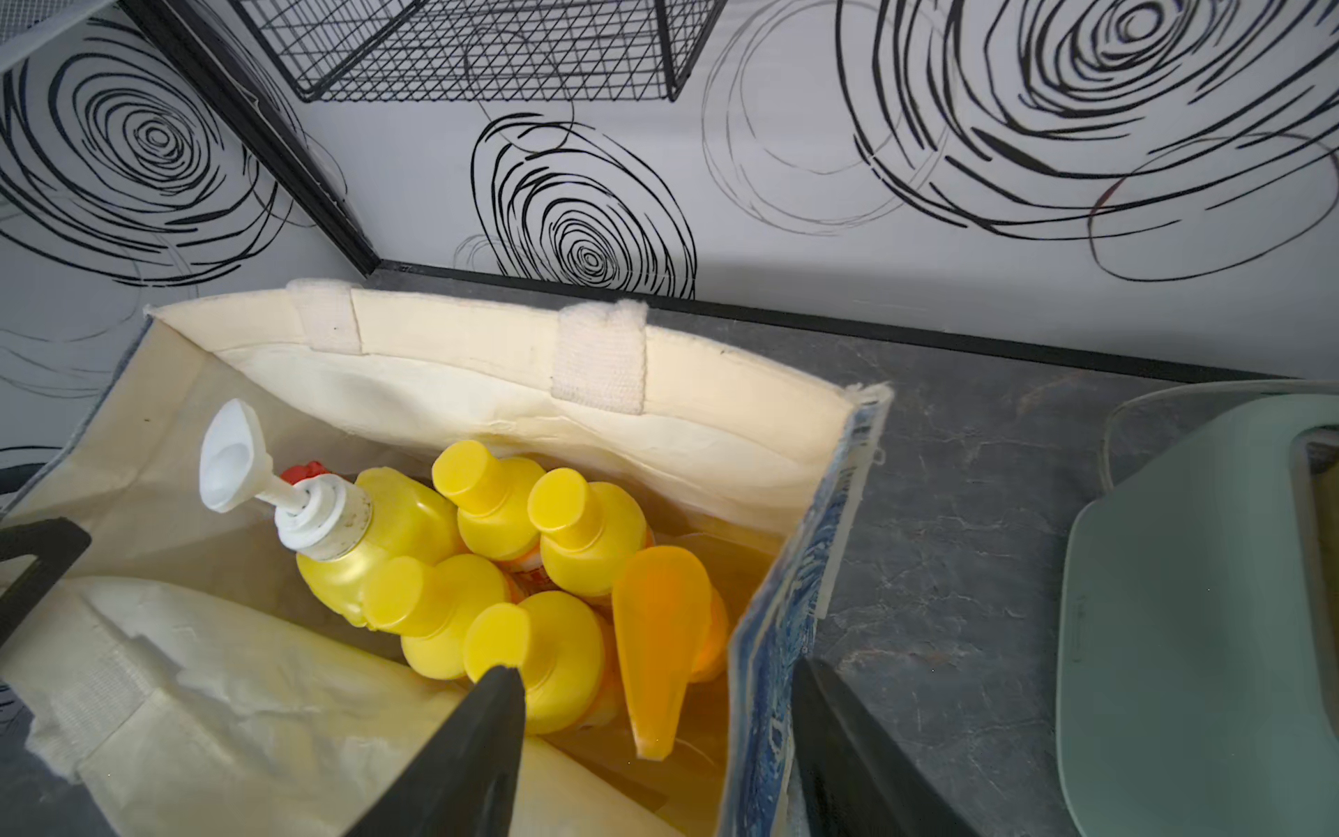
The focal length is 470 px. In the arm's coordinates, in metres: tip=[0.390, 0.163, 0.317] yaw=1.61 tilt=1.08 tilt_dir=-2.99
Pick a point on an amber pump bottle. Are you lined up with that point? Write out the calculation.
Amber pump bottle: pixel (660, 629)
Going straight down, the gripper lands at: (691, 705)
Offset right in the picture ≈ -0.008 m
Offset up in the picture ≈ 0.019 m
Picture right, in the arm's axes = (cos(yaw), sin(yaw)) = (cos(1.61), sin(1.61)) = (-0.039, 0.999)
Picture up, in the arm's axes = (-sin(yaw), cos(yaw)) = (-0.999, -0.039)
Move = offset right × picture right + offset up × picture up = -0.008 × (-0.039, 0.999) + 0.019 × (-0.999, -0.039) = (-0.019, -0.009) m
New position = tip + move = (0.390, 0.163) + (-0.019, -0.009) = (0.371, 0.154) m
Distance to move = √((-0.019)² + (-0.009)²) = 0.021 m
Lined up (within 0.02 m)? 0.021 ≥ 0.02, so no
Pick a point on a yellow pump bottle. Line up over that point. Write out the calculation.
Yellow pump bottle: pixel (392, 521)
Going straight down, the gripper lands at: (691, 705)
Offset right in the picture ≈ -0.154 m
Offset up in the picture ≈ 0.079 m
Picture right, in the arm's axes = (cos(yaw), sin(yaw)) = (cos(1.61), sin(1.61)) = (-0.039, 0.999)
Picture up, in the arm's axes = (-sin(yaw), cos(yaw)) = (-0.999, -0.039)
Move = offset right × picture right + offset up × picture up = -0.154 × (-0.039, 0.999) + 0.079 × (-0.999, -0.039) = (-0.073, -0.157) m
New position = tip + move = (0.390, 0.163) + (-0.073, -0.157) = (0.317, 0.006) m
Distance to move = √((-0.073)² + (-0.157)²) = 0.173 m
Lined up before moving (within 0.02 m)? 0.173 ≥ 0.02, so no
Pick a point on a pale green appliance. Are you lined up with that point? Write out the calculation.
Pale green appliance: pixel (1194, 615)
Going straight down, the gripper lands at: (691, 705)
Offset right in the picture ≈ 0.222 m
Offset up in the picture ≈ 0.043 m
Picture right, in the arm's axes = (cos(yaw), sin(yaw)) = (cos(1.61), sin(1.61)) = (-0.039, 0.999)
Picture up, in the arm's axes = (-sin(yaw), cos(yaw)) = (-0.999, -0.039)
Move = offset right × picture right + offset up × picture up = 0.222 × (-0.039, 0.999) + 0.043 × (-0.999, -0.039) = (-0.052, 0.220) m
New position = tip + move = (0.390, 0.163) + (-0.052, 0.220) = (0.338, 0.383) m
Distance to move = √((-0.052)² + 0.220²) = 0.226 m
Lined up (within 0.02 m)? 0.226 ≥ 0.02, so no
